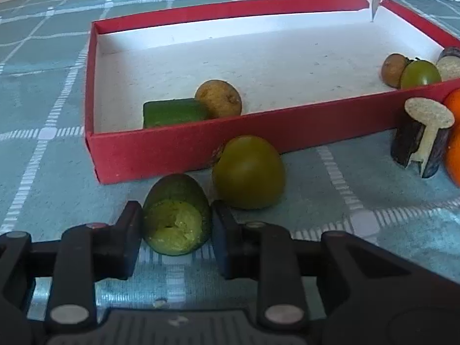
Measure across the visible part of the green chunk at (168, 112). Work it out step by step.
Actual span ≈ 3.5 cm
Edges: (142, 115), (207, 108)
Span in the image = √((207 − 142)² + (115 − 108)²) = 65 px
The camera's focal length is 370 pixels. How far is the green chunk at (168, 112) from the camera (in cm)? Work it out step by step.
Depth = focal length × actual span ÷ span in the image = 370 × 3.5 ÷ 65 = 19.9 cm
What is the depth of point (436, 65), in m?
0.23
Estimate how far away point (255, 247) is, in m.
0.10
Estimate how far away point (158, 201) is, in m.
0.14
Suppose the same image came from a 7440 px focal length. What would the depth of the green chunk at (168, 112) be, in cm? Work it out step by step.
Depth = focal length × actual span ÷ span in the image = 7440 × 3.5 ÷ 65 = 400.6 cm
